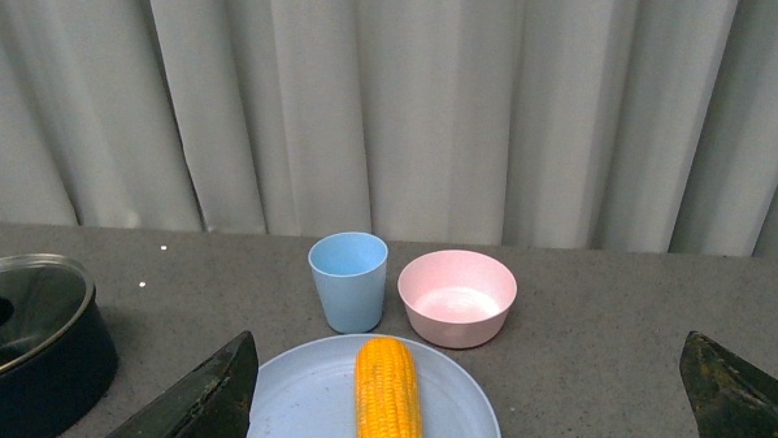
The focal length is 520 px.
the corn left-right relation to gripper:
left
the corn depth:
38.8 cm
